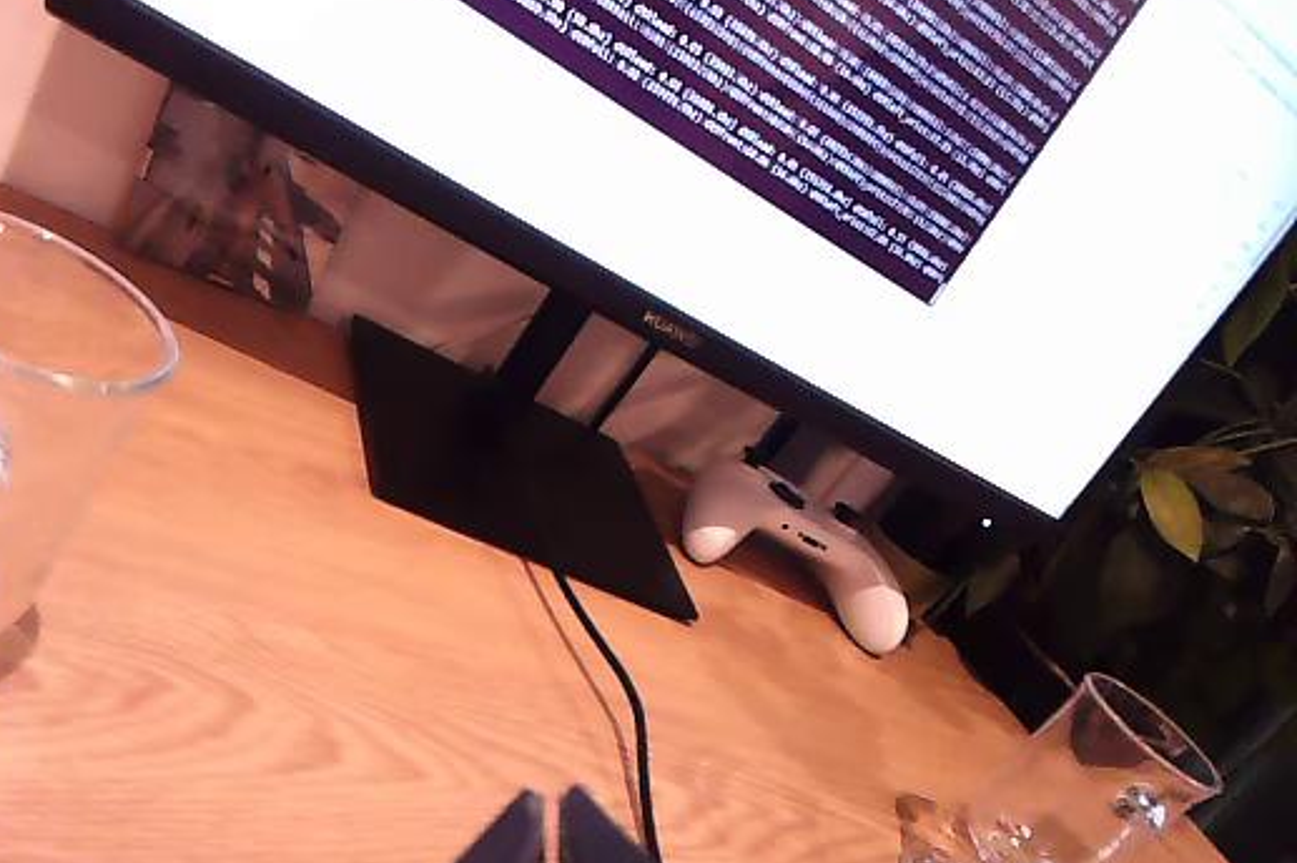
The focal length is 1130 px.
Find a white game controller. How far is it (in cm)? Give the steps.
Position in the image: (736, 497)
Endpoints: (690, 494), (907, 609)
Size in pixels = √((907 - 690)² + (609 - 494)²) = 246 px
True size ≈ 15.2 cm
Distance from the camera = focal length · true size / size in pixels = 1130 · 15.2 / 246 = 69.8 cm
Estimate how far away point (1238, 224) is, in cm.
55.9
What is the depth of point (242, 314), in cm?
56.2
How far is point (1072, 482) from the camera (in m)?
0.614
